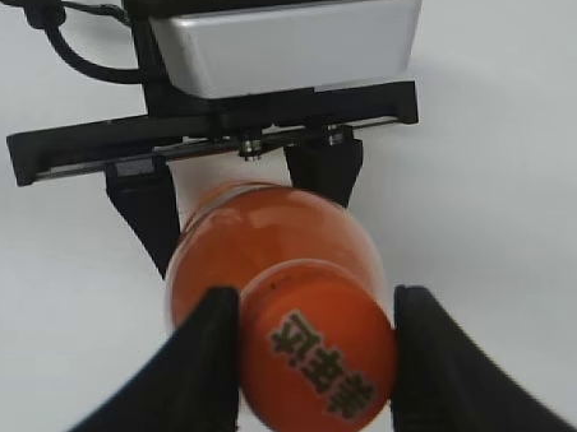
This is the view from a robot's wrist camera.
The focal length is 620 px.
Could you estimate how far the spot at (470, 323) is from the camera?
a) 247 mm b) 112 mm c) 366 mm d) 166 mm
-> c)
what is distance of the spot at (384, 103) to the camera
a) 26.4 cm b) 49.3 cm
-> a)
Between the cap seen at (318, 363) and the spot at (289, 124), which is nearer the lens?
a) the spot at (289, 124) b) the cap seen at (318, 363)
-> b)
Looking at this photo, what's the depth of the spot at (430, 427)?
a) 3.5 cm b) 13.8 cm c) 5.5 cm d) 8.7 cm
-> d)
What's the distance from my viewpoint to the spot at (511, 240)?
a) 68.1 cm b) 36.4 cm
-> b)
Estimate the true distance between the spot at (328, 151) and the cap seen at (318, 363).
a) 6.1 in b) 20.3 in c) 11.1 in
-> a)
